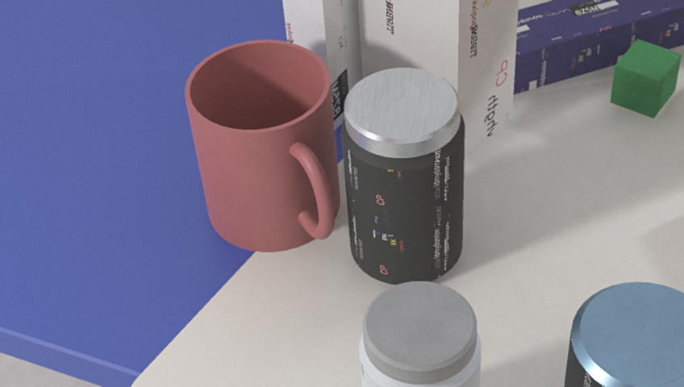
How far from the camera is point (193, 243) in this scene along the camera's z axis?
783 millimetres

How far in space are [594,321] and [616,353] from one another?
0.071 feet

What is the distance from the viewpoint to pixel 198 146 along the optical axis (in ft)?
2.42

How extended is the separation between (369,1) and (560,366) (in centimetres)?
27.6

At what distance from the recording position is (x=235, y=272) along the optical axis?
76.1 cm

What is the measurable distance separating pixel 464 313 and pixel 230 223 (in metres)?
0.23

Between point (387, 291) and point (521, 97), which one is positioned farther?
point (521, 97)

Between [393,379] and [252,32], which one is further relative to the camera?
[252,32]

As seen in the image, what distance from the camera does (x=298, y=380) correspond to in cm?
69.7

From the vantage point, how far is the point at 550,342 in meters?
0.71

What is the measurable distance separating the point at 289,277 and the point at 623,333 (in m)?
0.25

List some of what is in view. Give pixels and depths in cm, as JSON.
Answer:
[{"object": "block", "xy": [645, 78], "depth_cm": 82.4}, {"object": "mug", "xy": [267, 161], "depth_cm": 71.5}]

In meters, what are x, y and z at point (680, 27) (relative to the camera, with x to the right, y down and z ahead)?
(0.257, -0.126, 0.885)

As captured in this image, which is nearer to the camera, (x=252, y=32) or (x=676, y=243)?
(x=676, y=243)

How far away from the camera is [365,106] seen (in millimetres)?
677

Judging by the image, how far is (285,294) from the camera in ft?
2.44

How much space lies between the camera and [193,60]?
92.3cm

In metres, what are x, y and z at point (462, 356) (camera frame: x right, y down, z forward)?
(0.059, 0.080, 0.573)
